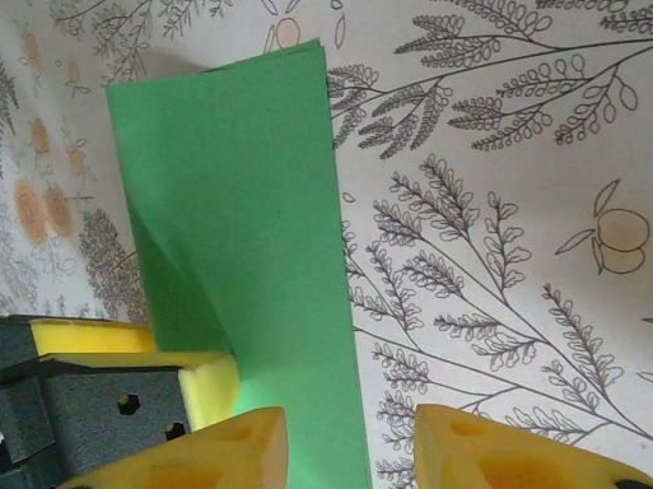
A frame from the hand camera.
1. What is the distance between the paper near (253,228) and the point at (472,285), measured point to point in inches? Tell me briefly.
They're about 3 inches apart.
2. From this vantage point, how far off is the paper near (253,228) in inches? Tell me briefly.
Somewhere near 7 inches.
3. Where along the depth axis is the point at (472,285), counting from the camera in inches? Tell me briefly.
About 5 inches from the camera.
4. What's the camera's distance to the point at (466,280) in inches? Tell me briefly.
Roughly 5 inches.
5. How far from the camera would you say the point at (172,96) is in inches? Tell me briefly.
Depth: 7 inches.
6. Is the distance from the camera to the point at (283,164) greater than the distance to the point at (105,107)?
No.
7. which of the point at (532,362) and the point at (173,327) does the camera see from farther away
Tell me briefly.
My answer is the point at (173,327).
